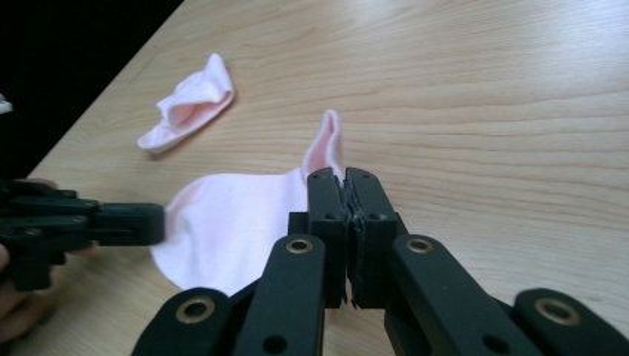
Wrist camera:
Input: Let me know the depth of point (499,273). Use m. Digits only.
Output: 0.125
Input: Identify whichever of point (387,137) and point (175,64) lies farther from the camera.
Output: point (175,64)
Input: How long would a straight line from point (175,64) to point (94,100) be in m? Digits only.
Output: 0.226
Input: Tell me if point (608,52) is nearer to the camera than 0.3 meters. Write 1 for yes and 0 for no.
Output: 1
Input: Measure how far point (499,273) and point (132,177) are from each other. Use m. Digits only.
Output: 0.301
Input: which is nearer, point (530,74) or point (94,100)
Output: point (530,74)
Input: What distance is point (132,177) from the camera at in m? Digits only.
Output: 0.300
